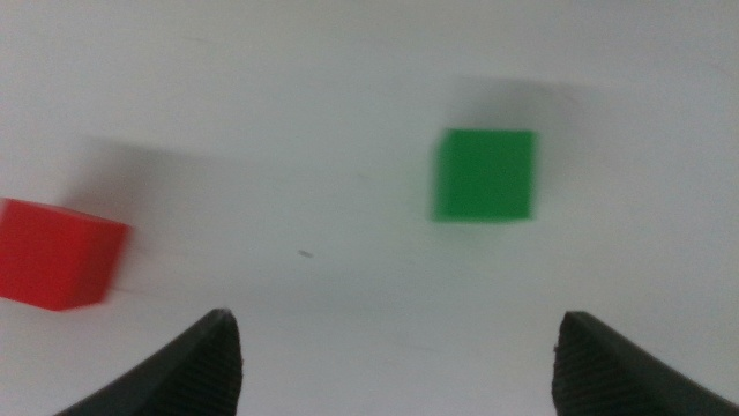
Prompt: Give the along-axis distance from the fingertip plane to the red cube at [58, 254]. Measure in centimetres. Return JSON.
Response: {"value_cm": 14.2}

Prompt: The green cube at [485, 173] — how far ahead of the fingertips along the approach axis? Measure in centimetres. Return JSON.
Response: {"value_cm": 18.2}

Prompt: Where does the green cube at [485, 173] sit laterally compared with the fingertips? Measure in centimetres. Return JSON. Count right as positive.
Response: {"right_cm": 5.8}

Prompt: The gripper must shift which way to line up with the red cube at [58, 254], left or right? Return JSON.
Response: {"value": "left"}

